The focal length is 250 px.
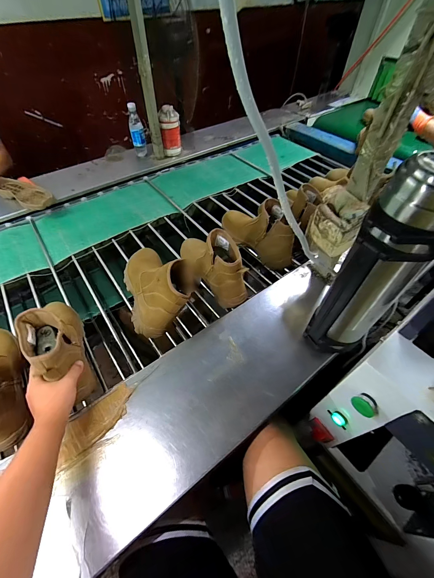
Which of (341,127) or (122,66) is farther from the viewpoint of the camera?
(122,66)

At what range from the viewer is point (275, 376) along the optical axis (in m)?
0.56

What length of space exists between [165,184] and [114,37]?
1.58 m

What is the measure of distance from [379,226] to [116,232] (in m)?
0.81

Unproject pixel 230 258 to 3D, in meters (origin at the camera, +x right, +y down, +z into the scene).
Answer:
(0.035, -0.080, 0.650)

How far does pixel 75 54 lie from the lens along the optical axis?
1.76 metres

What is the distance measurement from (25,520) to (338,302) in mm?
524

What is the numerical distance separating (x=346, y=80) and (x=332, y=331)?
2134mm

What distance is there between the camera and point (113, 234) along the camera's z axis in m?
0.90

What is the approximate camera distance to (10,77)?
1640 millimetres

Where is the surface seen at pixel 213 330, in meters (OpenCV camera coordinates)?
(-0.010, 0.102, 0.618)

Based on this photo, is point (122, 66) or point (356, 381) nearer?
point (356, 381)

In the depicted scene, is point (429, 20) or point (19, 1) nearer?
point (429, 20)

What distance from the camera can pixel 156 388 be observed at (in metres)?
0.53

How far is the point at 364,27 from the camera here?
161.5 cm

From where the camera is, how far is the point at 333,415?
0.56 meters

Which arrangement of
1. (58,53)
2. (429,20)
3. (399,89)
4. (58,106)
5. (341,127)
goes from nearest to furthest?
1. (429,20)
2. (399,89)
3. (341,127)
4. (58,53)
5. (58,106)

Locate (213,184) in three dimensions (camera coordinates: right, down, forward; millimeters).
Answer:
(-14, -454, 1099)

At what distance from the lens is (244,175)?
1162 mm

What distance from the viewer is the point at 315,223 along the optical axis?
1.985 ft

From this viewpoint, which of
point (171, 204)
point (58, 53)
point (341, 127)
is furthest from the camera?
point (58, 53)

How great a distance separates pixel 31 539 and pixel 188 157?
1317 mm

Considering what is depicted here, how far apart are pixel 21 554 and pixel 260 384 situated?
41.8cm
